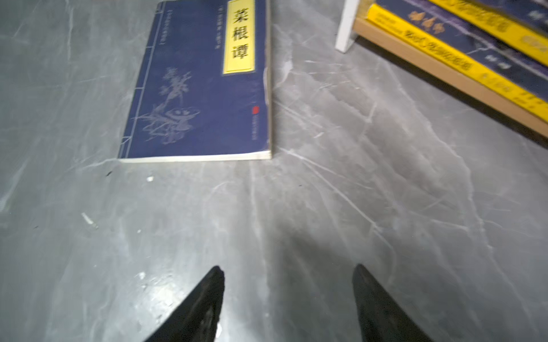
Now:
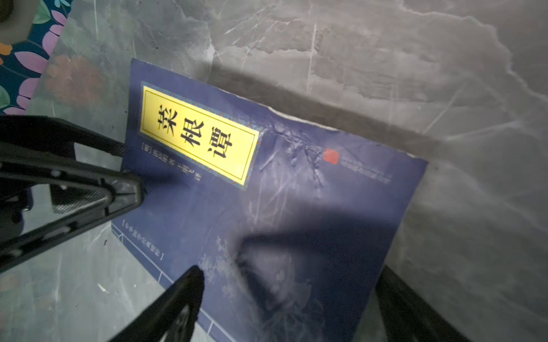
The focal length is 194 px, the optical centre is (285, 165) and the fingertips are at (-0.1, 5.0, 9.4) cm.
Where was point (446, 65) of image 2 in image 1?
[442, 177]
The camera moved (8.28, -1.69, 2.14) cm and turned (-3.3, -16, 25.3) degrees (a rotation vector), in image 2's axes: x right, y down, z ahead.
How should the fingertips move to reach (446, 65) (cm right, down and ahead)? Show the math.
Same point in image 1: (442, 177)
Lens distortion: small
With the camera's turn undone = (442, 177) rotated by (3.3, 16, -25.3) degrees = (545, 61)
Parallax in x = 545 − 446 = 99 px
Pixels from centre = 545 − 285 = 260 px
Depth = (focal length × move right − pixels from centre × move ahead) / parallax = (194 × 8.28 − 260 × 2.14) / 99 = (1606.32 − 556.4) / 99 = 1049.92 / 99 = 10.6 cm
Right of the camera ≈ 8.8 cm
Down from the camera ≈ -5.1 cm
From the fingertips = (right, down, depth) − fingertips = (8.8, -5.1, 10.6) − (-0.1, 5.0, 9.4) = (8.9, -10.1, 1.2) cm
Would the fingertips close on that exact spot? no
